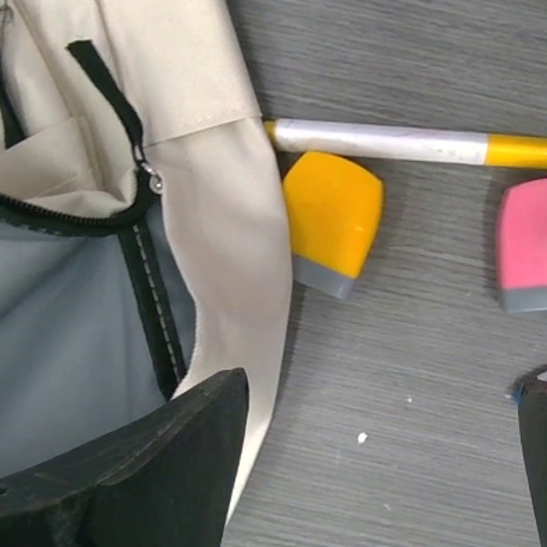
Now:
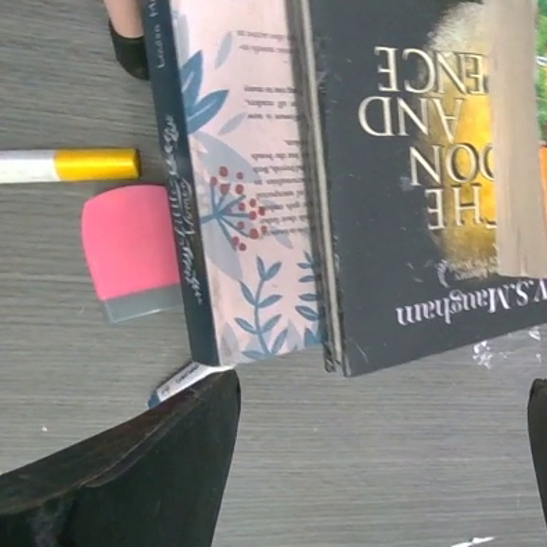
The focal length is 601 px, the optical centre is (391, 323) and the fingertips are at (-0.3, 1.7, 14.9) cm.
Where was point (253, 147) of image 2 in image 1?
out of view
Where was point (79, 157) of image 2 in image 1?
[510, 143]
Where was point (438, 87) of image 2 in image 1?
out of view
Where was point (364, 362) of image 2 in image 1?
out of view
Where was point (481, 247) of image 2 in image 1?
out of view
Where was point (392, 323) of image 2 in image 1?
out of view
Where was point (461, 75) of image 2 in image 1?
out of view
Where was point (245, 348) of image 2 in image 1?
out of view
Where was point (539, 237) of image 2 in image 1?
out of view
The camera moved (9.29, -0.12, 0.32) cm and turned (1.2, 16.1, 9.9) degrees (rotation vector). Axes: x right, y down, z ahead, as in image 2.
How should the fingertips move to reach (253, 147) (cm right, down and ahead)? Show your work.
In image 1: out of view, so can't triangulate
Depth by eye ≈ 21.2 cm
Right of the camera = (x - centre x) × depth / focal length = (253 - 391) × 21.2 / 601 = -4.9 cm
Down from the camera = (y - centre y) × depth / focal length = (147 - 323) × 21.2 / 601 = -6.2 cm
Offset = (right, down, depth) - fingertips = (-4.9, -6.2, 21.2) - (-0.3, 1.7, 14.9) = (-4.6, -7.9, 6.3) cm
Would closing now pinch that exact spot? no
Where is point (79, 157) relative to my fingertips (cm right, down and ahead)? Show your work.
In image 1: (510, 143)
Lens distortion: small
Without the rotation = (510, 143) rotated by (-1.2, -16.1, -9.9) degrees = (309, 155)
Disparity in x = 309 - 79 = 230 px
Pixels from centre = 309 - 391 = -82 px
Depth = (focal length × move right - pixels from centre × move ahead) / disparity = (601 × 9.29 - (-82) × 0.32) / 230 = (5583.29 - (-26.24)) / 230 = 5609.53 / 230 = 24.4 cm
Right of the camera = (x - centre x) × depth / focal length = (79 - 391) × 24.4 / 601 = -12.7 cm
Down from the camera = (y - centre y) × depth / focal length = (157 - 323) × 24.4 / 601 = -6.7 cm
Offset = (right, down, depth) - fingertips = (-12.7, -6.7, 24.4) - (-0.3, 1.7, 14.9) = (-12.4, -8.4, 9.5) cm
Would closing now pinch that exact spot? no
